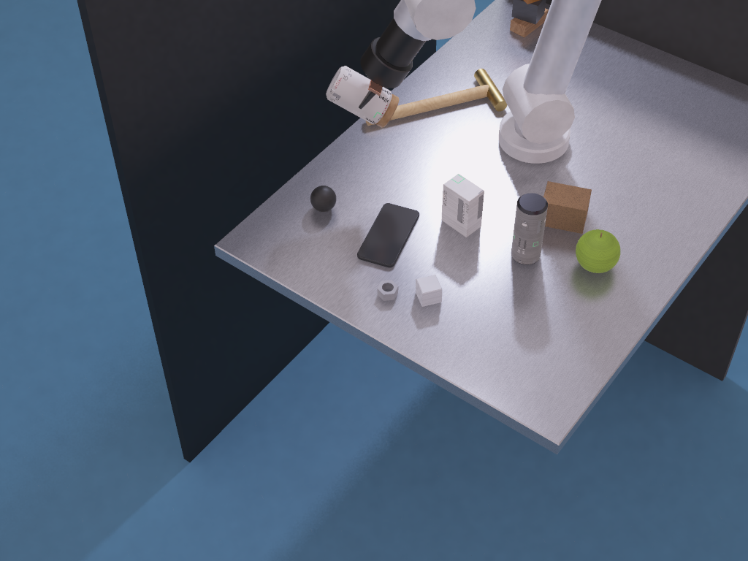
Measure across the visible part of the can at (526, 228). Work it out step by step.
Real size ≈ 5.0 cm
Opposite edges: (514, 227), (543, 230)
Size in the image = √((543 − 514)² + (230 − 227)²) = 29 px
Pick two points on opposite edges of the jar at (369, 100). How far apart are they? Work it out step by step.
Real size ≈ 12.4 cm
Opposite edges: (332, 80), (393, 114)
Size in the image = √((393 − 332)² + (114 − 80)²) = 70 px
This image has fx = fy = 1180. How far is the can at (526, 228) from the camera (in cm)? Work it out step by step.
Distance from the camera = focal length × real size ÷ size in the image = 1180 × 5.0 ÷ 29 = 203.4 cm
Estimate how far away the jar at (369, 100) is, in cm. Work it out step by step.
Distance from the camera = focal length × real size ÷ size in the image = 1180 × 12.4 ÷ 70 = 209.0 cm
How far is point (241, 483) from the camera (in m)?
2.843
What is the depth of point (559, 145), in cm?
225.9
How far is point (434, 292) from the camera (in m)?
2.016
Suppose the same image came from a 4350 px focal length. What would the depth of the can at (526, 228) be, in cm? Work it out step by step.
Distance from the camera = focal length × real size ÷ size in the image = 4350 × 5.0 ÷ 29 = 750.0 cm
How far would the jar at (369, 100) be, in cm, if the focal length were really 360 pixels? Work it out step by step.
Distance from the camera = focal length × real size ÷ size in the image = 360 × 12.4 ÷ 70 = 63.8 cm
